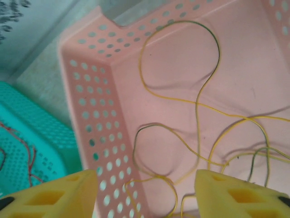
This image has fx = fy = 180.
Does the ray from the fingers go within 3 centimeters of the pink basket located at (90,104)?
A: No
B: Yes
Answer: A
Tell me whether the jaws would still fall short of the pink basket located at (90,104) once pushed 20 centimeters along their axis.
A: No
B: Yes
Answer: A
